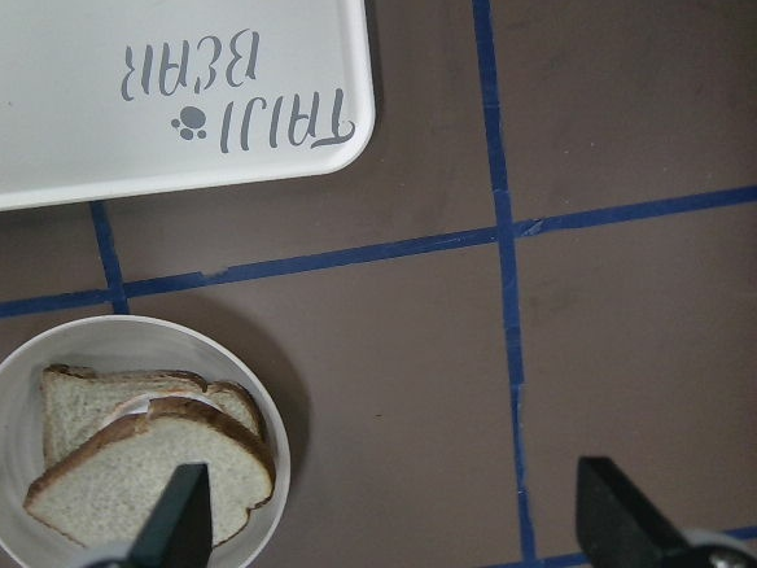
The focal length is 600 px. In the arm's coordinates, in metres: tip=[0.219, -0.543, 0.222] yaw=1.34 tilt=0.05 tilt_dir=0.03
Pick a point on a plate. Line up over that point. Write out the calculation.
Plate: pixel (3, 448)
Where the gripper would land: (361, 301)
Offset right in the picture ≈ -0.231 m
Offset up in the picture ≈ -0.089 m
Picture right, in the arm's axes = (cos(yaw), sin(yaw)) = (cos(1.34), sin(1.34)) = (0.229, 0.973)
Picture up, in the arm's axes = (-sin(yaw), cos(yaw)) = (-0.973, 0.229)
Move = offset right × picture right + offset up × picture up = -0.231 × (0.229, 0.973) + (-0.089) × (-0.973, 0.229) = (0.034, -0.245) m
Target = tip + move = (0.219, -0.543) + (0.034, -0.245) = (0.253, -0.788) m
Length of the move = √(0.034² + (-0.245)²) = 0.247 m
Lined up to begin with (within 0.02 m)? 0.247 ≥ 0.02, so no
